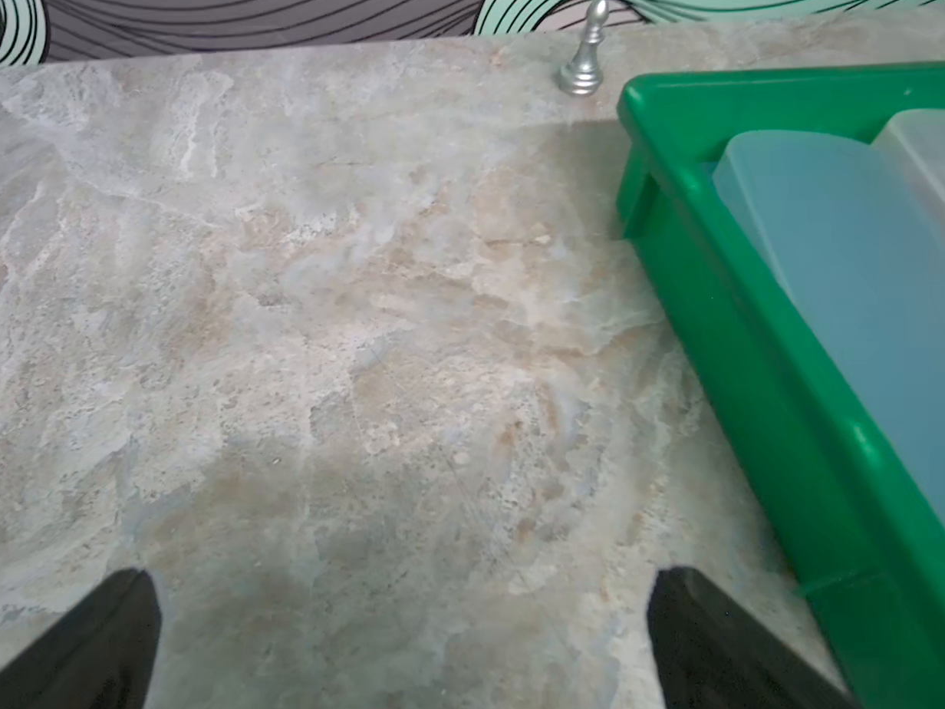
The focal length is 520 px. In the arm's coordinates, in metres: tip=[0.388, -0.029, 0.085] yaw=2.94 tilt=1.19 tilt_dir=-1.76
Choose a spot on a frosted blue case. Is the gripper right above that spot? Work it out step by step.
Frosted blue case: at (918, 342)
Where the gripper would land: (412, 661)
Offset right in the image: about 0.188 m
Offset up in the image: about 0.087 m
Image right, in the arm's axes = (cos(yaw), sin(yaw)) = (cos(2.94), sin(2.94)) = (-0.980, 0.200)
Image up, in the arm's axes = (-sin(yaw), cos(yaw)) = (-0.200, -0.980)
Move = offset right * image right + offset up * image up = 0.188 * (-0.980, 0.200) + 0.087 * (-0.200, -0.980) = (-0.202, -0.048) m
Goal = tip + move = (0.388, -0.029) + (-0.202, -0.048) = (0.186, -0.077) m
Length of the move = sqrt((-0.202)^2 + (-0.048)^2) = 0.208 m
Lined up (within 0.02 m)? 0.208 >= 0.02, so no
